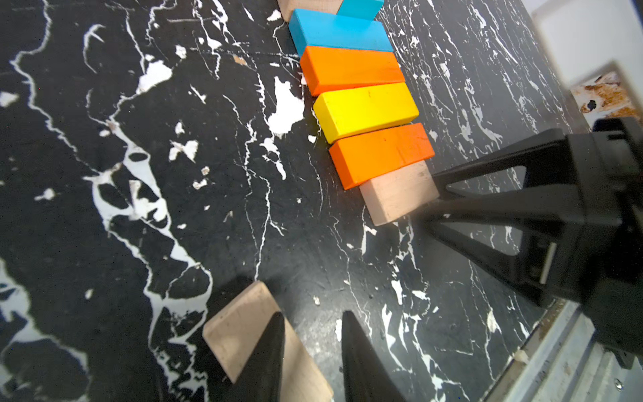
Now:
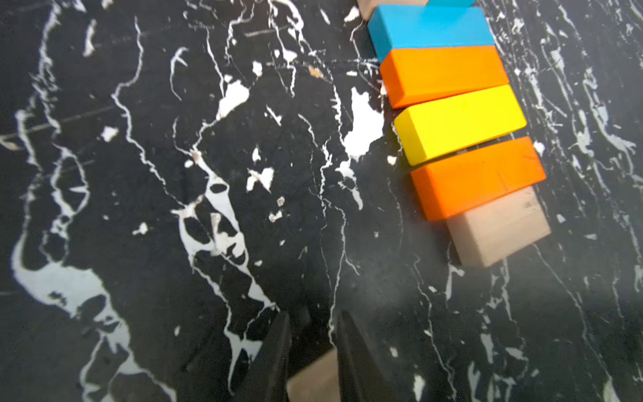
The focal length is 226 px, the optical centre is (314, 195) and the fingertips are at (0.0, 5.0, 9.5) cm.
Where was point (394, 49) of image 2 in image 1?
[309, 45]
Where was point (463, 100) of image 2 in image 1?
[368, 91]
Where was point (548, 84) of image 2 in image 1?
[439, 88]
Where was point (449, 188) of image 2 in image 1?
[358, 159]
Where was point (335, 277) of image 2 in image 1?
[260, 238]
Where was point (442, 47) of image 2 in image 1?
[351, 48]
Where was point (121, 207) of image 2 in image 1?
[20, 172]
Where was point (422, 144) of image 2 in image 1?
[334, 123]
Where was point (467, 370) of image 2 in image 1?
[381, 311]
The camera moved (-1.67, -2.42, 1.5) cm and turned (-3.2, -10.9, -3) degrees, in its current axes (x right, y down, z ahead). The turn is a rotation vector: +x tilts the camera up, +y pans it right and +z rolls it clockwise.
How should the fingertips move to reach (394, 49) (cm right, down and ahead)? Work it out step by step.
Match in image 1: (309, 45)
Lens distortion: small
Corrected for the turn = (309, 45) rotated by (3.2, 10.9, 3) degrees = (362, 24)
Disparity in x = 362 − 394 = -32 px
Pixels from centre = 362 − 314 = 48 px
Depth = (focal length × move right − pixels from centre × move ahead) / disparity = (226 × (-1.67) − 48 × 1.5) / (-32) = (-377.42 − 72) / (-32) = -449.42 / (-32) = 14.0 cm
Right of the camera ≈ 5.0 cm
Down from the camera ≈ -8.5 cm
Offset = (right, down, depth) − fingertips = (5.0, -8.5, 14.0) − (0.0, 5.0, 9.5) = (5.0, -13.5, 4.5) cm
Would the fingertips close on that exact spot? no
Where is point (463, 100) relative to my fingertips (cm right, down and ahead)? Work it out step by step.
Match in image 1: (368, 91)
Lens distortion: small
Corrected for the turn = (368, 91) rotated by (3.2, 10.9, 3) degrees = (425, 72)
Disparity in x = 425 − 463 = -38 px
Pixels from centre = 425 − 314 = 111 px
Depth = (focal length × move right − pixels from centre × move ahead) / disparity = (226 × (-1.67) − 111 × 1.5) / (-38) = (-377.42 − 166.5) / (-38) = -543.92 / (-38) = 14.3 cm
Right of the camera ≈ 9.5 cm
Down from the camera ≈ -5.7 cm
Offset = (right, down, depth) − fingertips = (9.5, -5.7, 14.3) − (0.0, 5.0, 9.5) = (9.5, -10.7, 4.8) cm
Would the fingertips close on that exact spot? no
